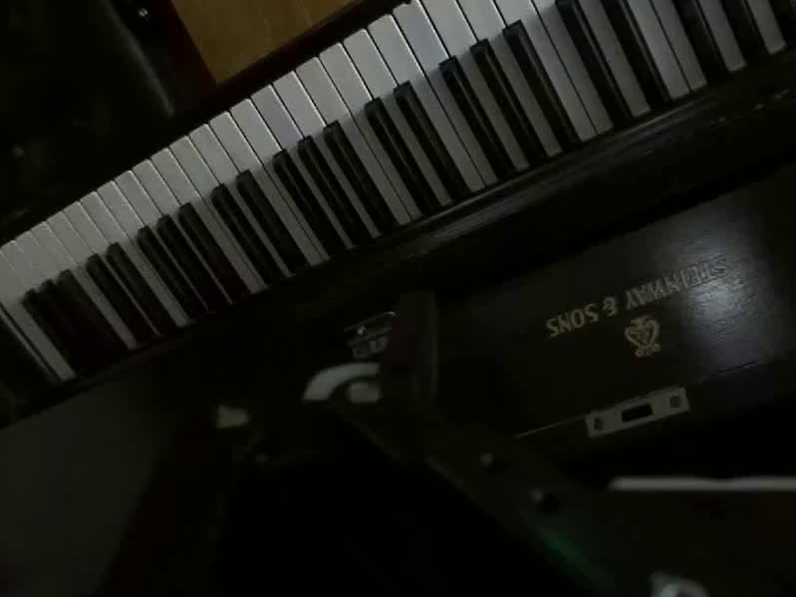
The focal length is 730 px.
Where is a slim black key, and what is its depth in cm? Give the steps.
Pixel: (453, 73)
Edges: (445, 60), (506, 175)
Span in the image = sqrt((506 - 445)**2 + (175 - 60)**2) = 130 px
True span ~ 9.6 cm
Depth = focal length * true span / span in the image = 730 * 9.6 / 130 = 53.9 cm
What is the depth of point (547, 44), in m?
0.514
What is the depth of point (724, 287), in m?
0.401
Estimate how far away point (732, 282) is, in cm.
40.0
